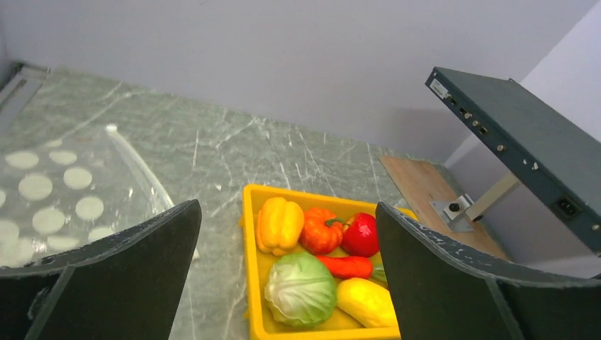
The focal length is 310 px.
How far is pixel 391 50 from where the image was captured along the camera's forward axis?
2.405ft

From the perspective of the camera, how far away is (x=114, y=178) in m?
0.439

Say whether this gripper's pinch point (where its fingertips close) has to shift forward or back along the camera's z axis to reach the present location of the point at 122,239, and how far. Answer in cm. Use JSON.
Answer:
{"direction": "back", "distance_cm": 5.5}

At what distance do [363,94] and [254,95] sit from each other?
0.946ft

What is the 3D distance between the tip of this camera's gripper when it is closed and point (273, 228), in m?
0.323

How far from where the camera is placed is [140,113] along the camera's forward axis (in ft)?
2.010

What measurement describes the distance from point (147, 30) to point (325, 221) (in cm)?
50.9

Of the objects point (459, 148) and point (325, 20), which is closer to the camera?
point (325, 20)

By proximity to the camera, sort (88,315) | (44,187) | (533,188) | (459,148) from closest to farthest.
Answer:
(88,315)
(44,187)
(533,188)
(459,148)

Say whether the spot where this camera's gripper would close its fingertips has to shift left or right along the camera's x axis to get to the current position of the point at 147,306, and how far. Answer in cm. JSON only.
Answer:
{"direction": "left", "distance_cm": 4.3}

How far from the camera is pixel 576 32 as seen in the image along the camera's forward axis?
772 millimetres

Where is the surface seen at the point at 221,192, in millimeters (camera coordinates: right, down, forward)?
(-141, 36, 551)

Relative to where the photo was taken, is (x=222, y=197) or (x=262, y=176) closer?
(x=222, y=197)

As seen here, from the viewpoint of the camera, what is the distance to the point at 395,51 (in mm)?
737

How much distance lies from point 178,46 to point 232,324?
54.3 cm

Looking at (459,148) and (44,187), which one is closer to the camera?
(44,187)

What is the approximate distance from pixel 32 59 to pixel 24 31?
0.054 m

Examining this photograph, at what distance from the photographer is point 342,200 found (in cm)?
57.8

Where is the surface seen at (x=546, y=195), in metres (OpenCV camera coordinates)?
(0.374, 0.036, 0.458)

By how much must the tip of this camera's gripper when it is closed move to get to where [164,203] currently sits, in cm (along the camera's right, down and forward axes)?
(-18.4, 2.7, 27.9)

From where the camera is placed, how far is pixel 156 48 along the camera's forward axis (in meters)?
0.627

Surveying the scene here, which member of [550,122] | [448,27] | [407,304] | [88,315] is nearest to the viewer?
[88,315]

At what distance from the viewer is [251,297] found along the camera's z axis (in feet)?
1.206

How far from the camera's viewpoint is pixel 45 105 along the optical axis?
52.6cm

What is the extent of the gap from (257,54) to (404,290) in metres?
0.659

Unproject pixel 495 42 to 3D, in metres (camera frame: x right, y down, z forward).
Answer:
(0.500, -0.331, 0.770)

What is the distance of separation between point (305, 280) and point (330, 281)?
0.040m
